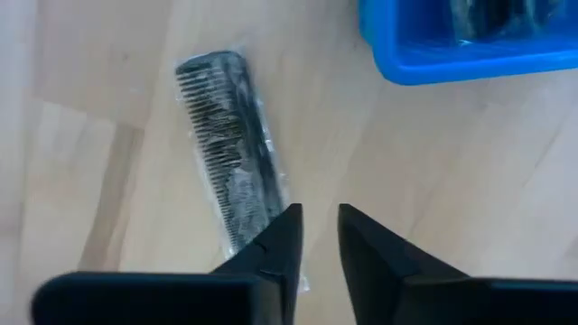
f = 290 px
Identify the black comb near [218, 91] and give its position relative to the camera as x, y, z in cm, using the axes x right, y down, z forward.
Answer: (-3.2, -3.2, 12.7)
